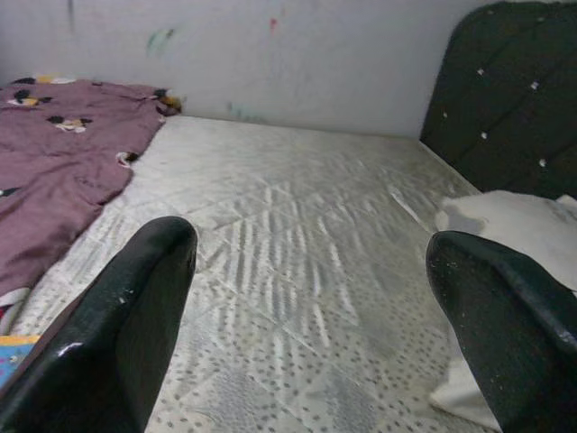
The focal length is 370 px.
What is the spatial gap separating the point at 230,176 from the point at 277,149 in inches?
12.18

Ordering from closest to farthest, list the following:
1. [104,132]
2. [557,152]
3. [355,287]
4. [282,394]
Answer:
[282,394]
[355,287]
[557,152]
[104,132]

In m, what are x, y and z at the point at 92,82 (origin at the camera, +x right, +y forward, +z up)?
(-0.783, 1.440, 0.525)

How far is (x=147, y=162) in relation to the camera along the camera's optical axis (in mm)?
1088

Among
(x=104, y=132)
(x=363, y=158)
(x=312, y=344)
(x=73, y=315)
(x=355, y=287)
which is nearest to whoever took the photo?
(x=73, y=315)

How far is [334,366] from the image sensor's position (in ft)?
1.824

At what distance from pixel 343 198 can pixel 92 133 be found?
81.9 cm

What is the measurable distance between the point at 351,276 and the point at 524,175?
2.201 feet

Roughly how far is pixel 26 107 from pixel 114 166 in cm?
54.4

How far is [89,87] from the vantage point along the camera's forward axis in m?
1.404

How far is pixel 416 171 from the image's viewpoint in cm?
132.6

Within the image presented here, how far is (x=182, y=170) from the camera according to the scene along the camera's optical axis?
1070mm

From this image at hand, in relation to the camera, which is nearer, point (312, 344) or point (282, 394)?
point (282, 394)

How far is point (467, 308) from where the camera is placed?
3.30 inches

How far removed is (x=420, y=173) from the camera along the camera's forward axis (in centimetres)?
131.4

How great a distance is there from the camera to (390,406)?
0.511 metres

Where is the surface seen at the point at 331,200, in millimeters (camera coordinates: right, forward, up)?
(113, 1036, 42)

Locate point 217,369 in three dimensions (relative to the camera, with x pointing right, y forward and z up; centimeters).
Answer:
(-10.5, 52.6, -22.1)

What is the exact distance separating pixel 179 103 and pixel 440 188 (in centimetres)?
108.0

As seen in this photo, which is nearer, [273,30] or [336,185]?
[336,185]

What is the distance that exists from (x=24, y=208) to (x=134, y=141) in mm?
459

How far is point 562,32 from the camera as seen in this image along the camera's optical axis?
961 mm

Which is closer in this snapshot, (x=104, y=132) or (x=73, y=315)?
(x=73, y=315)
